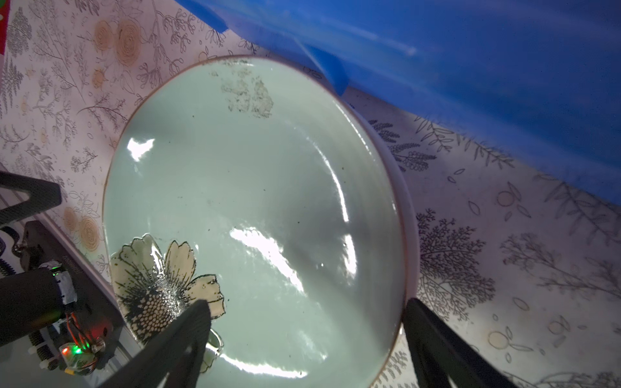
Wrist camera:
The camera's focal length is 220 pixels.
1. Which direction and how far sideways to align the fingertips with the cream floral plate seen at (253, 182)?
Roughly 1.2 inches to the left for the cream floral plate seen at (253, 182).
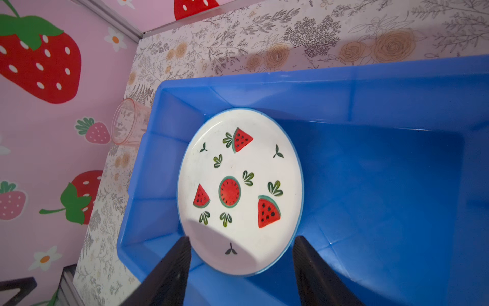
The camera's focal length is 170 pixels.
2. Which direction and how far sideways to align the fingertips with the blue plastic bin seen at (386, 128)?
Roughly 6.3 inches to the right for the blue plastic bin seen at (386, 128).
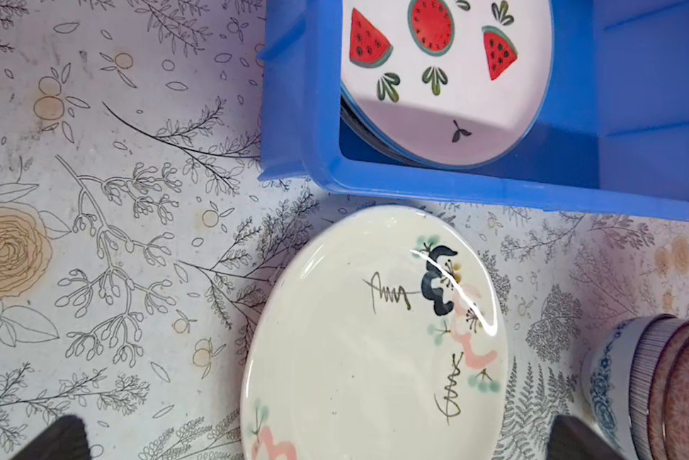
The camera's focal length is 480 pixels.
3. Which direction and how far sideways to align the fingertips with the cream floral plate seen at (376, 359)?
Roughly 1.5 inches to the right for the cream floral plate seen at (376, 359).
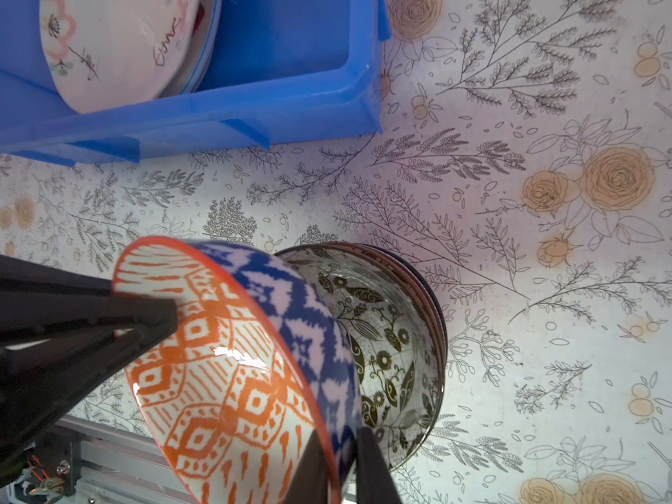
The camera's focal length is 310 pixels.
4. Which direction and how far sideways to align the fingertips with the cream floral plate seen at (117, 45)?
Roughly 8.0 inches to the left for the cream floral plate seen at (117, 45).
